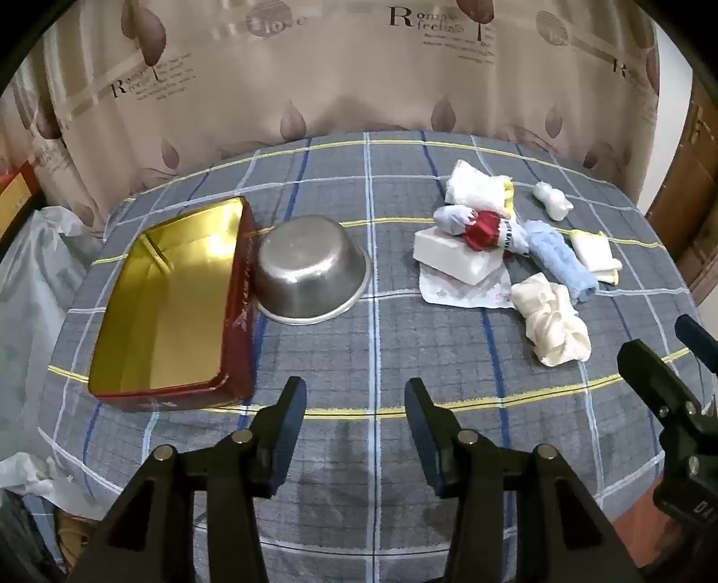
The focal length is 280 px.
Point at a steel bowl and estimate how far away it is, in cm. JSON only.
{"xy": [313, 274], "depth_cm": 23.4}
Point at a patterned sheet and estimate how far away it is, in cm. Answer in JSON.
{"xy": [355, 511], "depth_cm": 15.5}
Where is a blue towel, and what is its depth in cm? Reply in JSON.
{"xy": [547, 243], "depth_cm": 24.8}
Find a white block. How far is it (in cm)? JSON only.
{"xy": [442, 251], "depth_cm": 23.2}
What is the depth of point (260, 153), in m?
0.45
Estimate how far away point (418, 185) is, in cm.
35.9
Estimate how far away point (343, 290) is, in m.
0.25
